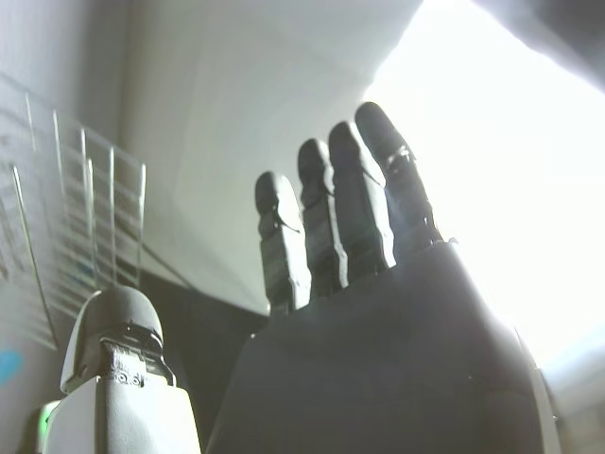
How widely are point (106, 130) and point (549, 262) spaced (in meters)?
0.646

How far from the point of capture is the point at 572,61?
0.321 meters

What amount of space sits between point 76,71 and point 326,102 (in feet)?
0.852

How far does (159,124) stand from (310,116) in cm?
19.7

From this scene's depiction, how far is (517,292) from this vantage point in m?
0.502

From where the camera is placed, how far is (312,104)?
1.189 feet

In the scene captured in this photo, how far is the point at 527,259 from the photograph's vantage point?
1.517 feet

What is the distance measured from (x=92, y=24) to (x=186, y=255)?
331 mm

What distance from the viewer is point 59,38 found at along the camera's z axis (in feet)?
0.883

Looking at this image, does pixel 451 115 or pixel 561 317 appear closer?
pixel 451 115

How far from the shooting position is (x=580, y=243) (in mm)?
439

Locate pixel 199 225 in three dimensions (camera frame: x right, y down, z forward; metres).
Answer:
(-0.188, -0.015, 0.479)

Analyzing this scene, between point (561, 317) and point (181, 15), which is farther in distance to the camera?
point (561, 317)

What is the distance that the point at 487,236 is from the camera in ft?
1.460

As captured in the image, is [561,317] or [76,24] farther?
[561,317]

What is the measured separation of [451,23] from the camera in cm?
30.9

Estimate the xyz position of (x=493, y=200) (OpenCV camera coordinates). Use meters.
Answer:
(0.232, -0.047, 0.410)

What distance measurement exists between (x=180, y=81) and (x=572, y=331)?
29.09 inches

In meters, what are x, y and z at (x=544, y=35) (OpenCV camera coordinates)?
(0.232, -0.207, 0.311)

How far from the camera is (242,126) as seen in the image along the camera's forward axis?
38.5 cm

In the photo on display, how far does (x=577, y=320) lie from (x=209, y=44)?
2.309 ft
